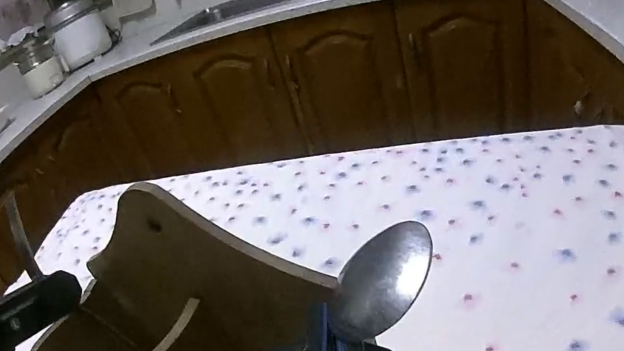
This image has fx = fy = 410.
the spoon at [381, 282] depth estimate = 10.6 cm
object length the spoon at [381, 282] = 3.7 cm
